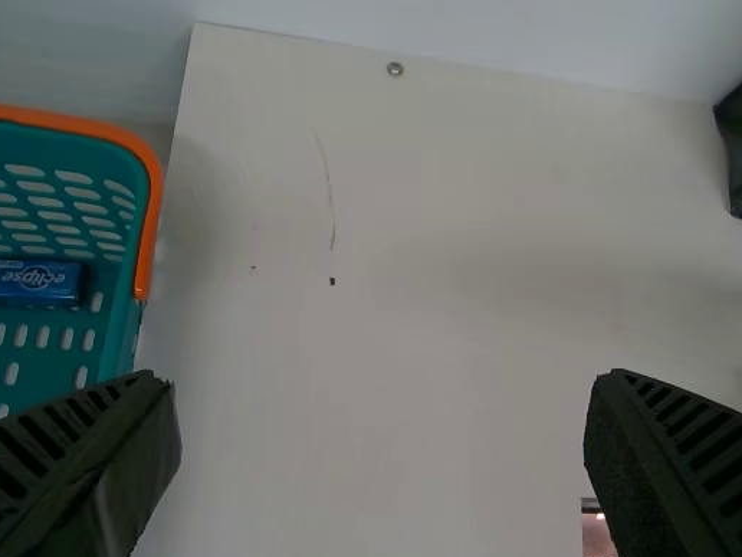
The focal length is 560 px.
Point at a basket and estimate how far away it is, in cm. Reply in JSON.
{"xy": [62, 187], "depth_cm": 41.7}
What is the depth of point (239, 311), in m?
0.40
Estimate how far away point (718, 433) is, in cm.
8.7
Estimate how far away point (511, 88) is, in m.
0.51
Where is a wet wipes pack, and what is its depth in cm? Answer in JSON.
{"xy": [13, 281], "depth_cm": 49.1}
